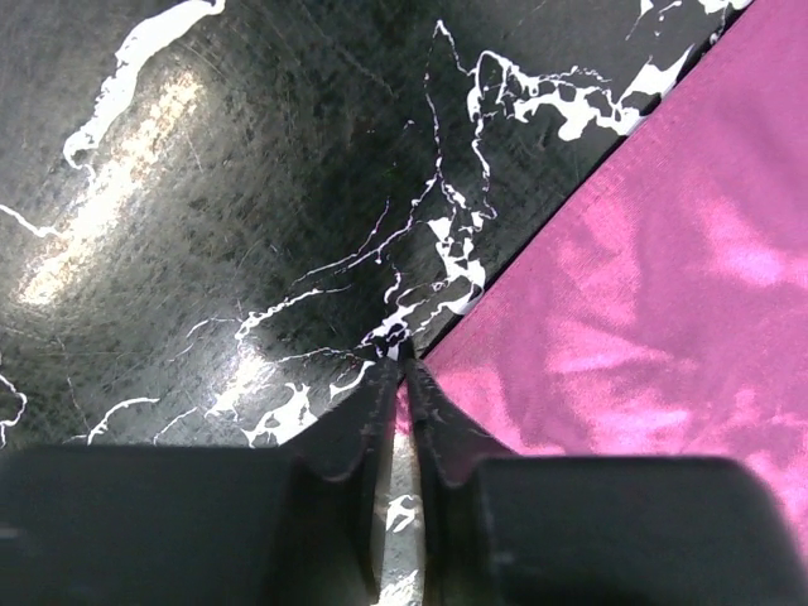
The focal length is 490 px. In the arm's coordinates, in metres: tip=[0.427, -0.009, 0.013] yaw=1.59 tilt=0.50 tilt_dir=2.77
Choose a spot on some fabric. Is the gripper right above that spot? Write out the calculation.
Fabric: at (644, 331)
Going straight down, the gripper lands at: (399, 371)
Error right in the picture ~ 0.084 m
Error up in the picture ~ 0.006 m
Picture right, in the arm's axes = (cos(yaw), sin(yaw)) = (cos(1.59), sin(1.59)) = (-0.019, 1.000)
Picture up, in the arm's axes = (-sin(yaw), cos(yaw)) = (-1.000, -0.019)
Move = error right * picture right + error up * picture up = 0.084 * (-0.019, 1.000) + 0.006 * (-1.000, -0.019) = (-0.008, 0.084) m
Target = tip + move = (0.427, -0.009) + (-0.008, 0.084) = (0.419, 0.075) m
Distance to move = sqrt((-0.008)**2 + 0.084**2) = 0.084 m
Lined up (within 0.02 m)? 0.084 >= 0.02, so no
